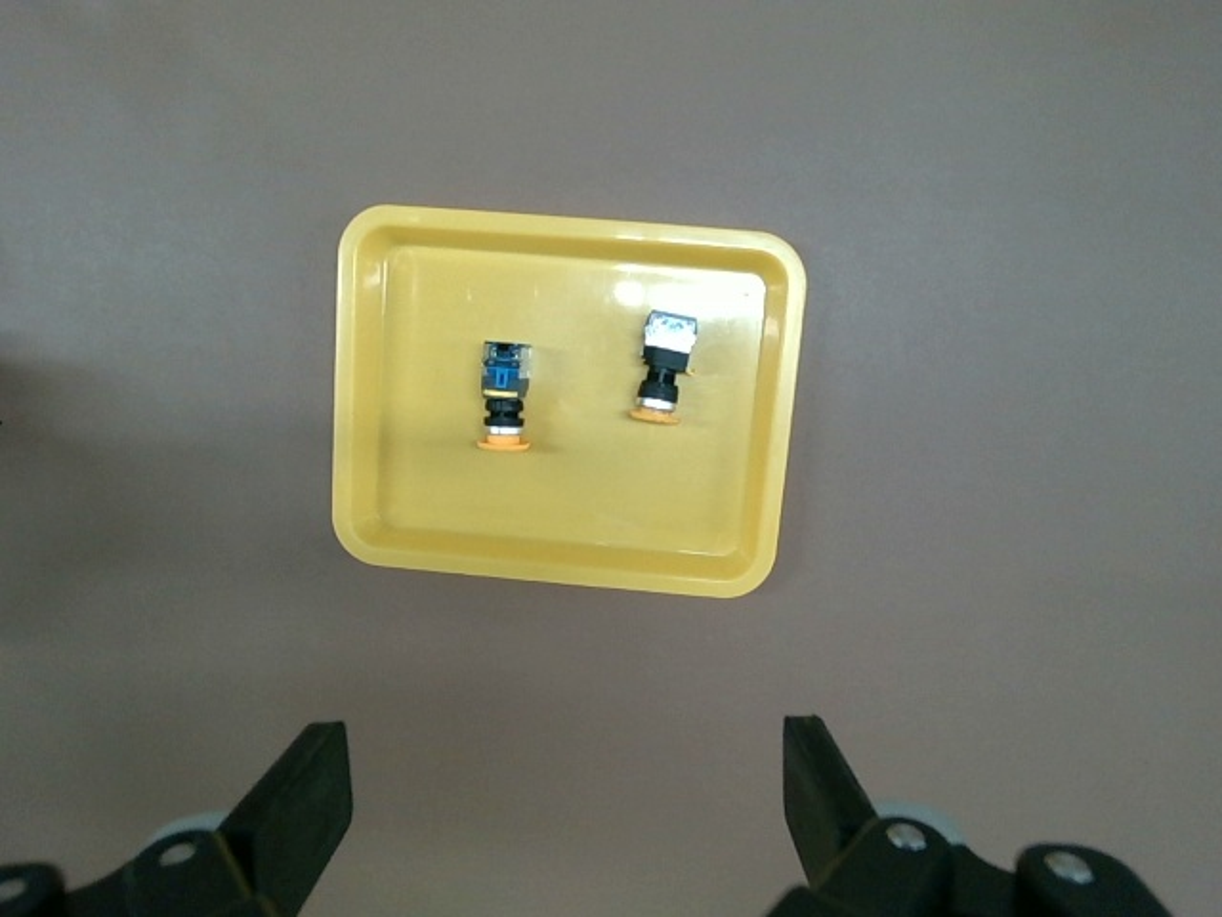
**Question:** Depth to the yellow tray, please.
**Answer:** Seen from the camera, the yellow tray lies at a depth of 0.568 meters.

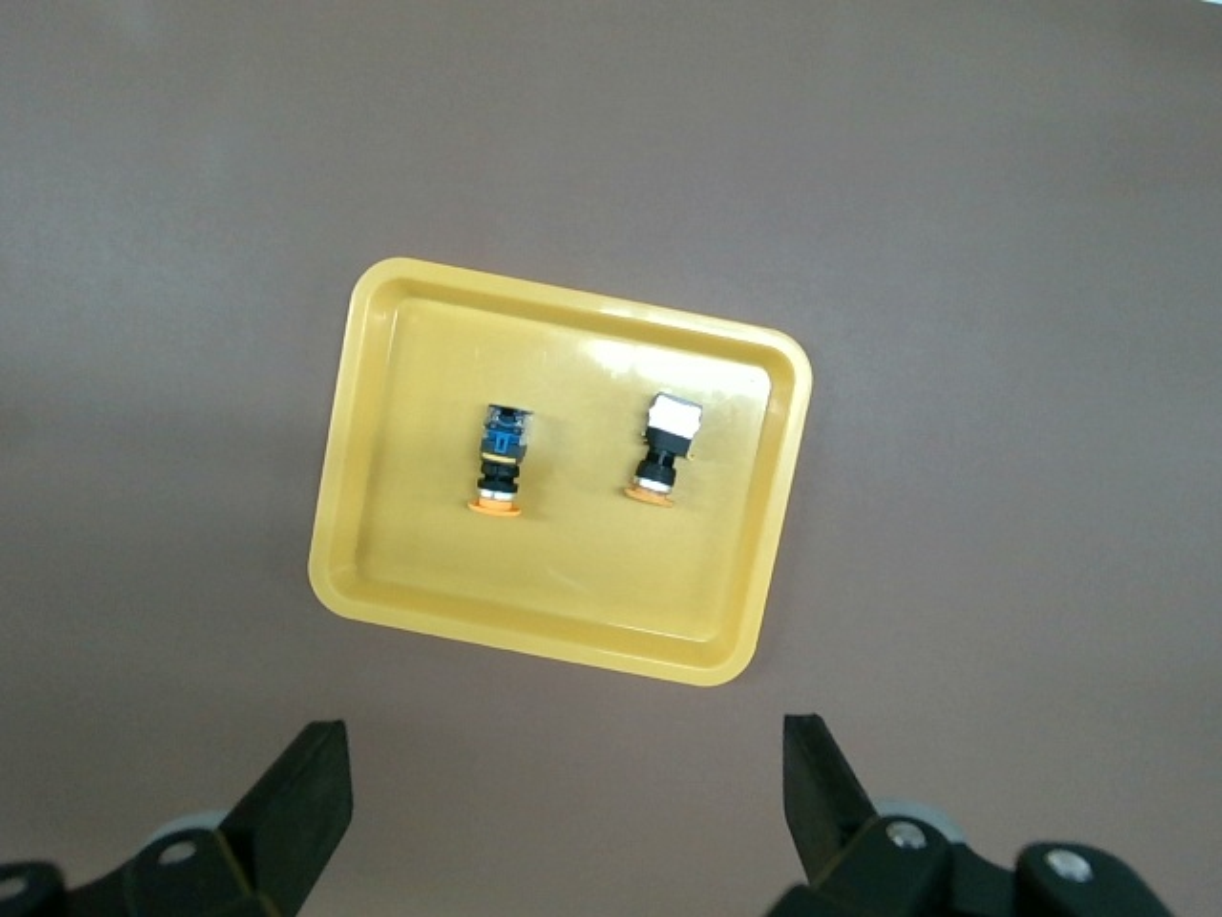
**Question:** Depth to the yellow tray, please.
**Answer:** Seen from the camera, the yellow tray lies at a depth of 0.562 meters.

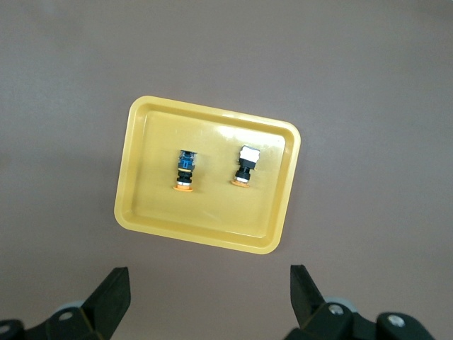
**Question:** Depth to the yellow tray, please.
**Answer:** Seen from the camera, the yellow tray lies at a depth of 0.562 meters.

